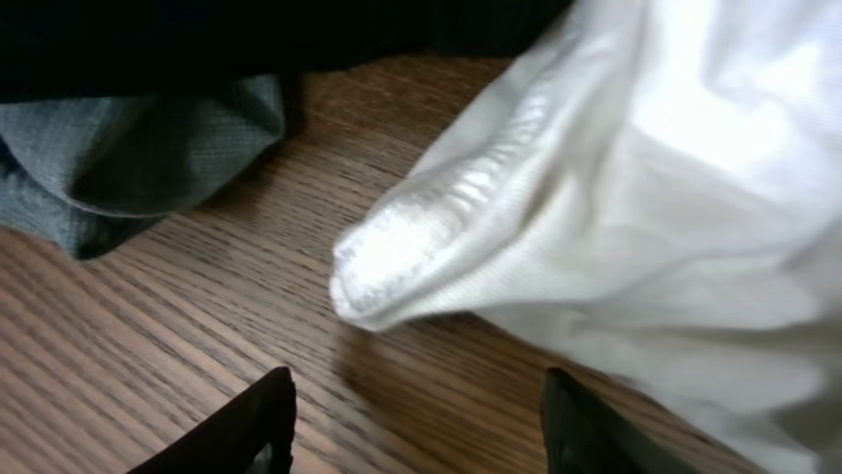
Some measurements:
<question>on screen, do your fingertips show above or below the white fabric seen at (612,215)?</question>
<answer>Below</answer>
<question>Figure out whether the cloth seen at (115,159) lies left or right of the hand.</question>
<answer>Left</answer>
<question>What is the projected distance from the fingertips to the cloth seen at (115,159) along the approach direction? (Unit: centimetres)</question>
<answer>Approximately 1.0 cm</answer>
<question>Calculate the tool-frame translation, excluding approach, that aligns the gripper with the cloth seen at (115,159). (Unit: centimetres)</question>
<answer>Left 5.9 cm and up 5.0 cm</answer>
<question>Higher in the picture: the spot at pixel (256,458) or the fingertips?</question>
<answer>The fingertips</answer>
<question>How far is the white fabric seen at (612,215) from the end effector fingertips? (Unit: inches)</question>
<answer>Approximately 2.2 in</answer>
